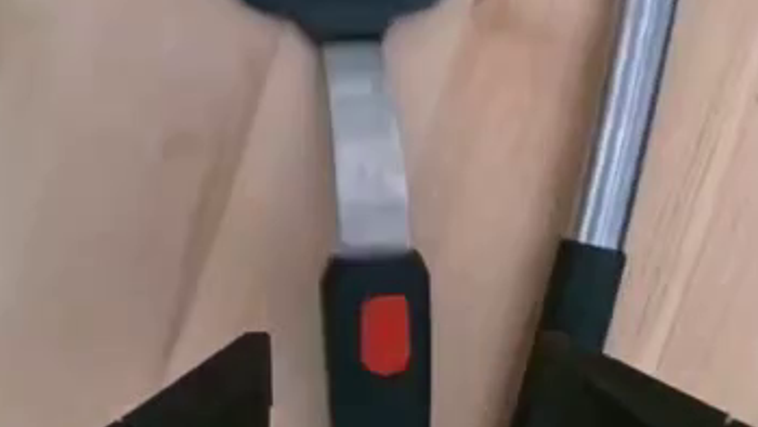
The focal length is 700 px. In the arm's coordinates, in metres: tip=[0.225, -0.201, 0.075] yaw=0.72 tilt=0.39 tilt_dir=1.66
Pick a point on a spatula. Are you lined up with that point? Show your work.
Spatula: at (347, 176)
Spot straight below the gripper: (316, 314)
Offset right in the image ≈ 0.010 m
Offset up in the image ≈ 0.035 m
Image right, in the arm's axes = (cos(yaw), sin(yaw)) = (cos(0.72), sin(0.72)) = (0.752, 0.659)
Image up, in the arm's axes = (-sin(yaw), cos(yaw)) = (-0.659, 0.752)
Move = offset right · image right + offset up · image up = 0.010 · (0.752, 0.659) + 0.035 · (-0.659, 0.752) = (-0.016, 0.033) m
New position = tip + move = (0.225, -0.201) + (-0.016, 0.033) = (0.209, -0.168) m
Distance to move = √((-0.016)² + 0.033²) = 0.037 m
Lined up (within 0.02 m)? 0.037 ≥ 0.02, so no
